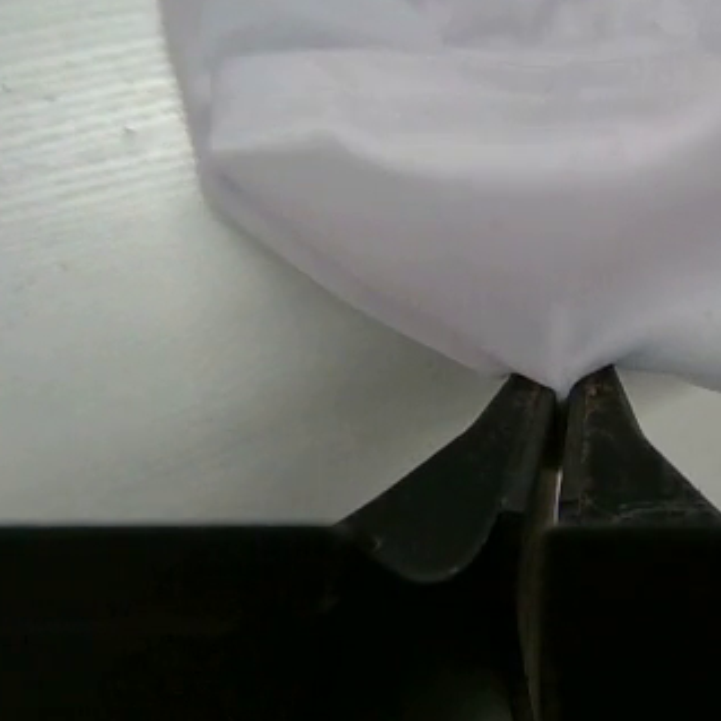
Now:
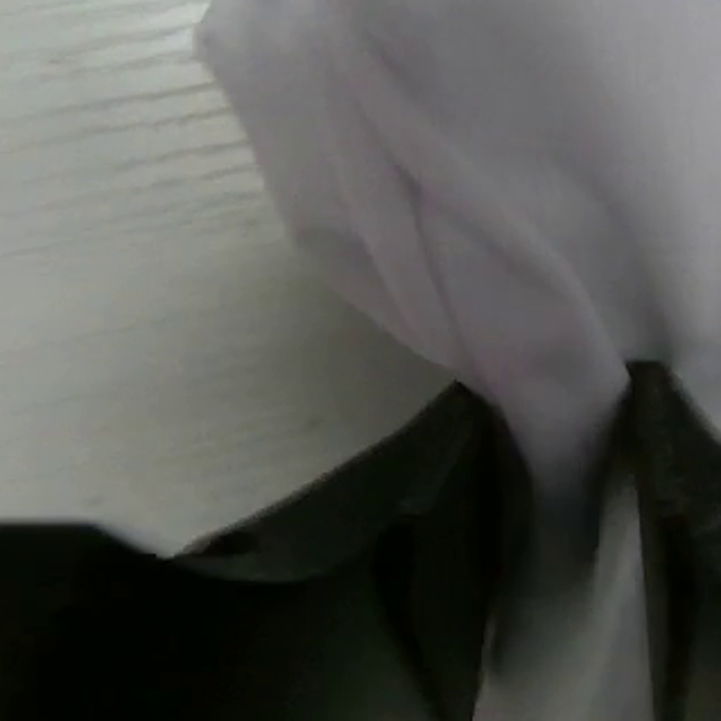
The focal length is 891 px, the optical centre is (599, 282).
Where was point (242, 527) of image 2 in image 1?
on the gripper
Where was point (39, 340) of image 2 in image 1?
out of view
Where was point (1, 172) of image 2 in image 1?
out of view
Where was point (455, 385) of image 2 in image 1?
on the gripper
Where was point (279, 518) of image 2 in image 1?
on the gripper
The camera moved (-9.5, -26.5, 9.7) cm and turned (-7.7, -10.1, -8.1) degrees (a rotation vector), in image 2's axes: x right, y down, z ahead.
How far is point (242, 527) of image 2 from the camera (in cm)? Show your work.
In image 1: it moves with the camera, so can't triangulate
Depth by eye: about 7.9 cm
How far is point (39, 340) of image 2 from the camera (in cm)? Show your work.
In image 1: out of view, so can't triangulate
Depth by eye: about 13.5 cm
